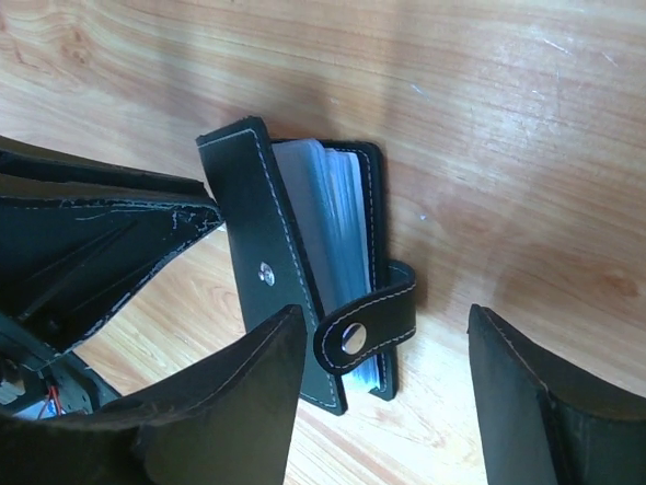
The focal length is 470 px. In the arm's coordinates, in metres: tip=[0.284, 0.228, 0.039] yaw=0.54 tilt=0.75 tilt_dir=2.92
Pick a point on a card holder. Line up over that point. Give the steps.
Card holder: pixel (276, 284)
Spot straight below the gripper: (367, 317)
Offset right in the image ≈ -0.043 m
Offset up in the image ≈ 0.000 m
Image right, in the arm's axes = (cos(yaw), sin(yaw)) = (cos(0.54), sin(0.54)) = (0.858, 0.514)
Image up, in the arm's axes = (-sin(yaw), cos(yaw)) = (-0.514, 0.858)
Move = offset right · image right + offset up · image up = -0.043 · (0.858, 0.514) + 0.000 · (-0.514, 0.858) = (-0.037, -0.022) m
New position = tip + move = (0.284, 0.228) + (-0.037, -0.022) = (0.247, 0.206) m
Length of the move = √((-0.037)² + (-0.022)²) = 0.043 m
Lined up before moving (within 0.02 m)? 0.043 ≥ 0.02, so no
